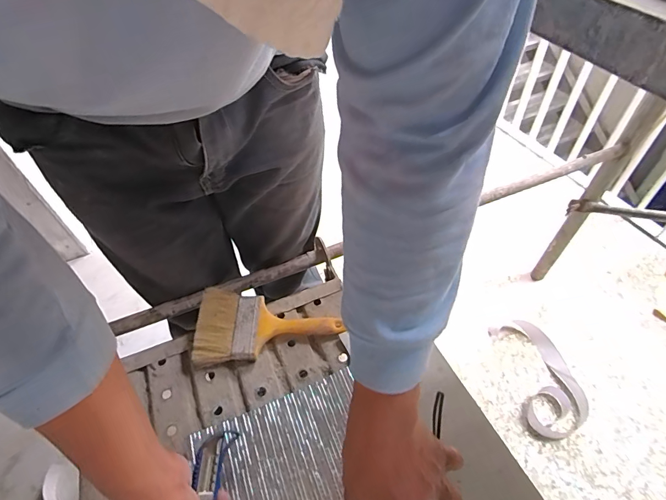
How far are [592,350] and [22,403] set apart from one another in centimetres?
125.4

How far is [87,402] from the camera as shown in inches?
11.64

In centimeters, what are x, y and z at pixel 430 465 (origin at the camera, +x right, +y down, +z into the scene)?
(8.7, 19.1, 33.9)

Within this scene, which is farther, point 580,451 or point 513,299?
point 513,299

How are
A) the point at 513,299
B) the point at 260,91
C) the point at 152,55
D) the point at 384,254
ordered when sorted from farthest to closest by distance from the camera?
the point at 513,299 → the point at 260,91 → the point at 384,254 → the point at 152,55

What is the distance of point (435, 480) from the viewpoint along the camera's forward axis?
33.9cm

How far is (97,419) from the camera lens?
0.298 meters

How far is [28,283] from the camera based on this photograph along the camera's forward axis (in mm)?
246

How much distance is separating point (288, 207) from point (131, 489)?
0.358 meters

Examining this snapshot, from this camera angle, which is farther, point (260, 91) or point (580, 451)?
point (580, 451)

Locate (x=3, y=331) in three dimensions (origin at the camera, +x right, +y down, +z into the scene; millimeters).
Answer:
(-205, 51, 237)

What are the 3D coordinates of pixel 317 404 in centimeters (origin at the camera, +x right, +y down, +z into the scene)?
(-2.0, 19.1, 47.2)

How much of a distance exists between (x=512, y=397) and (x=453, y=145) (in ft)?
3.167

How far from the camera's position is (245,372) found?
0.530 meters

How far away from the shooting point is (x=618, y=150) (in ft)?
2.730

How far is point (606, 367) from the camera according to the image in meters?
1.036

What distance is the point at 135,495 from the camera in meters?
0.305

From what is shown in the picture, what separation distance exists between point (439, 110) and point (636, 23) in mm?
189

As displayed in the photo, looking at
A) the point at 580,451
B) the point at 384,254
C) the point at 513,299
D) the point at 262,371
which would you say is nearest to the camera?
the point at 384,254

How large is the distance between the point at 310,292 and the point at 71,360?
368mm

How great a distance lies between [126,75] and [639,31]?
339 mm

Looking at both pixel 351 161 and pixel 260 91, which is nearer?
pixel 351 161

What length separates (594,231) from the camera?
4.403 ft
